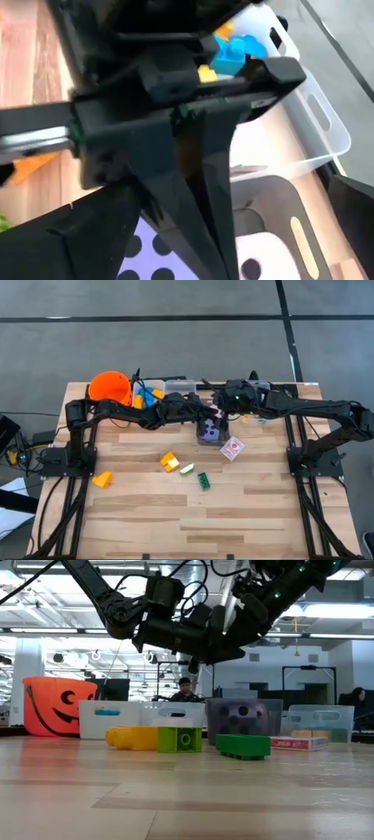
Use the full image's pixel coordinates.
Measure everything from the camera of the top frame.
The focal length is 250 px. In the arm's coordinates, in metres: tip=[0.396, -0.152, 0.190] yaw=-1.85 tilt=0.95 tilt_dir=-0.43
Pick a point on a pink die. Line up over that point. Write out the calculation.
Pink die: pixel (265, 256)
Where the gripper would land: (236, 187)
Error right in the image ≈ 0.056 m
Error up in the image ≈ -0.010 m
Image right, in the arm's axes = (cos(yaw), sin(yaw)) = (cos(-1.85), sin(-1.85)) = (-0.276, -0.961)
Image up, in the arm's axes = (-sin(yaw), cos(yaw)) = (0.961, -0.276)
Move = error right · image right + error up · image up = 0.056 · (-0.276, -0.961) + (-0.010) · (0.961, -0.276) = (-0.025, -0.051) m
Goal = tip + move = (0.396, -0.152) + (-0.025, -0.051) = (0.371, -0.203) m
Distance to move = √((-0.025)² + (-0.051)²) = 0.057 m
Lined up before the move (within 0.02 m)? 0.057 ≥ 0.02, so no
